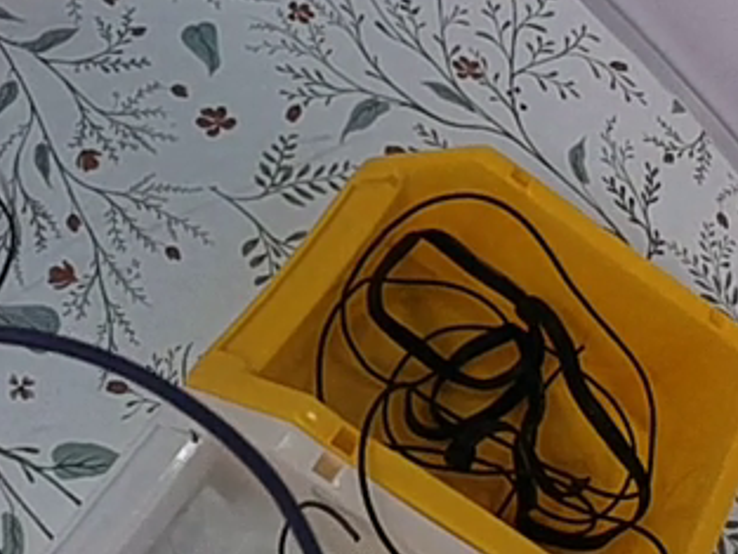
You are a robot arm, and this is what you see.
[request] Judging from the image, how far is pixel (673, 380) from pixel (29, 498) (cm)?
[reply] 24.1 centimetres
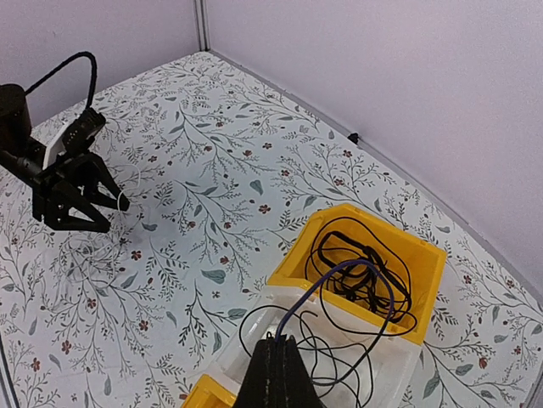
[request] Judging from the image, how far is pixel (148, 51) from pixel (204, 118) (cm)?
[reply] 41.6 centimetres
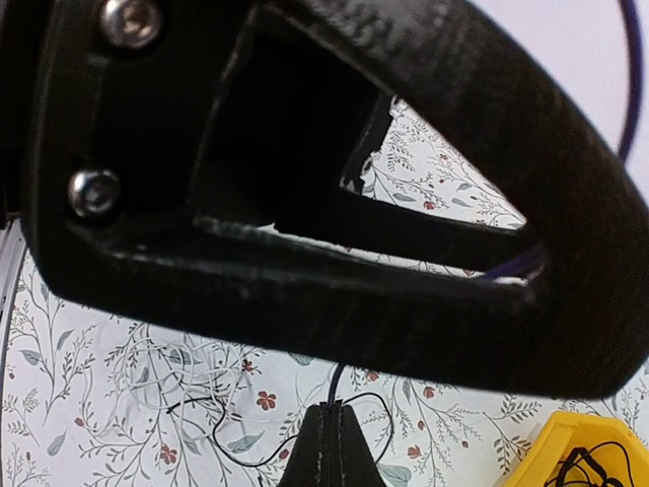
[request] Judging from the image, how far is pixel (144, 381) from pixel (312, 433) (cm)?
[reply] 25.2 centimetres
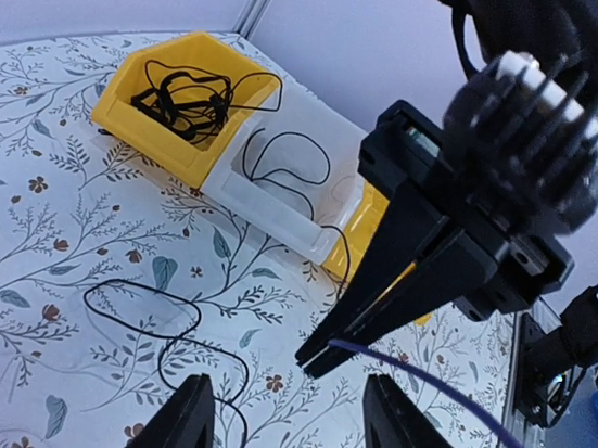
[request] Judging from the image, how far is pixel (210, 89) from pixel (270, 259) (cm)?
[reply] 20.7 centimetres
